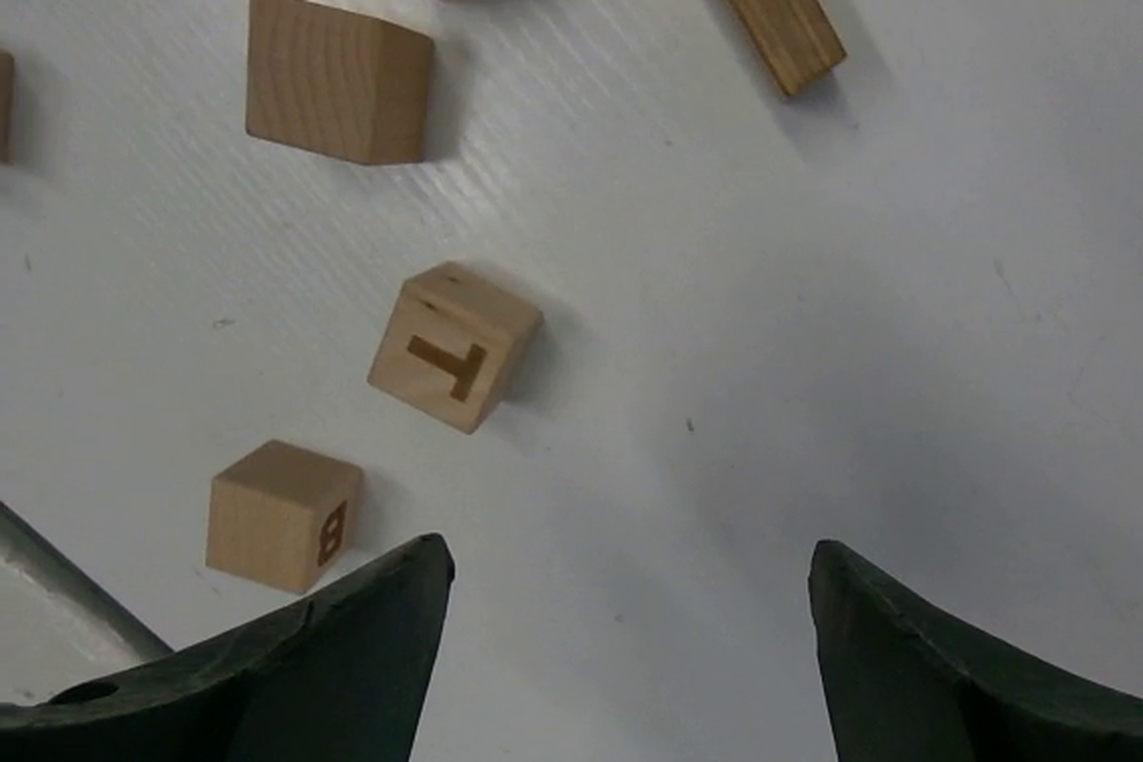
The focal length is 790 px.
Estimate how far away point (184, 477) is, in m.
0.245
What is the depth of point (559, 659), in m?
0.257
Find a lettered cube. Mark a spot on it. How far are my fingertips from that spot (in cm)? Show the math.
Where the fingertips would meet: pixel (626, 556), depth ≈ 14.9 cm
Lettered cube: pixel (455, 348), depth ≈ 19.0 cm
Ahead = object depth − fingertip depth = 19.0 − 14.9 = 4.1 cm
Right of the fingertips ≈ -4.3 cm
Down from the fingertips ≈ -4.5 cm
Distance = √(ahead² + right² + down²) = √(4.1² + (-4.3)² + (-4.5)²) = 7.5 cm
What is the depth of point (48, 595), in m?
0.263
